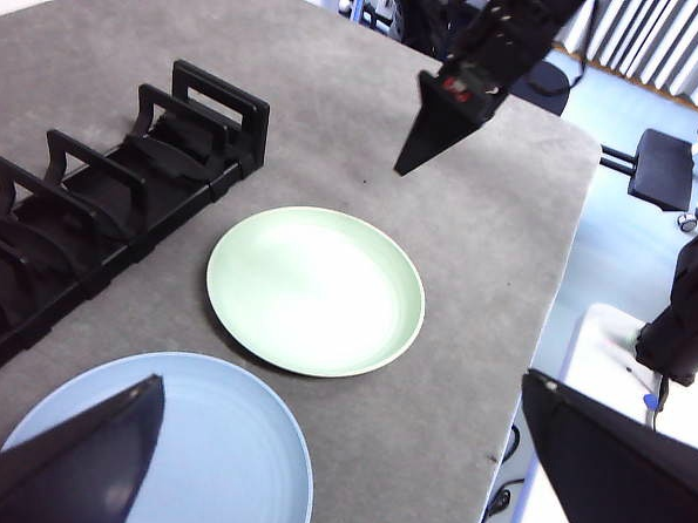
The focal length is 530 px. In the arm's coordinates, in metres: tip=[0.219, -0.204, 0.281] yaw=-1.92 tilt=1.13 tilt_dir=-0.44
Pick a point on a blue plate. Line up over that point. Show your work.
Blue plate: pixel (224, 497)
Where the gripper would land: below the image
Gap right in the image: about -0.039 m
Gap up in the image: about 0.075 m
Image right, in the arm's axes = (cos(yaw), sin(yaw)) = (cos(-1.92), sin(-1.92)) = (-0.342, -0.940)
Image up, in the arm's axes = (-sin(yaw), cos(yaw)) = (0.940, -0.342)
Move = gap right * image right + gap up * image up = -0.039 * (-0.342, -0.940) + 0.075 * (0.940, -0.342) = (0.084, 0.011) m
New position = tip + move = (0.219, -0.204) + (0.084, 0.011) = (0.303, -0.193) m
Length of the move = sqrt(0.084^2 + 0.011^2) = 0.085 m
Already lined up (within 0.02 m)? 0.085 >= 0.02, so no
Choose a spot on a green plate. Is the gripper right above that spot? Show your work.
Green plate: pixel (313, 287)
Where the gripper would land: below the image
Gap right in the image: about 0.015 m
Gap up in the image: about 0.274 m
Image right, in the arm's axes = (cos(yaw), sin(yaw)) = (cos(-1.92), sin(-1.92)) = (-0.342, -0.940)
Image up, in the arm's axes = (-sin(yaw), cos(yaw)) = (0.940, -0.342)
Move = gap right * image right + gap up * image up = 0.015 * (-0.342, -0.940) + 0.274 * (0.940, -0.342) = (0.252, -0.108) m
New position = tip + move = (0.219, -0.204) + (0.252, -0.108) = (0.471, -0.312) m
Length of the move = sqrt(0.252^2 + (-0.108)^2) = 0.274 m
Lined up (within 0.02 m)? 0.274 >= 0.02, so no
